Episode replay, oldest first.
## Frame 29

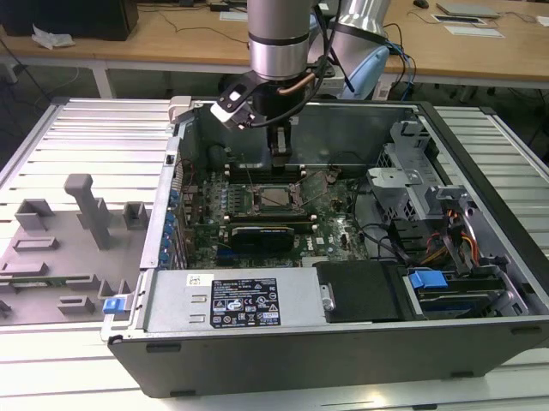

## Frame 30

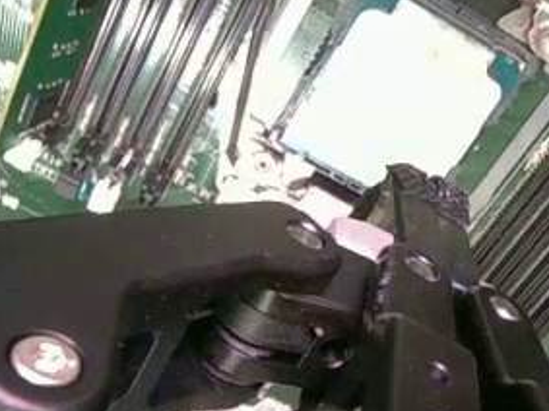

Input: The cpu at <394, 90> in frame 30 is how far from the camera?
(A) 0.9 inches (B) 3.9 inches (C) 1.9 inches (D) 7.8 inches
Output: D
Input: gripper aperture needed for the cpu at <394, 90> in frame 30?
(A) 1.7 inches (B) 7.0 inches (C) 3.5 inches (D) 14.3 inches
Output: A
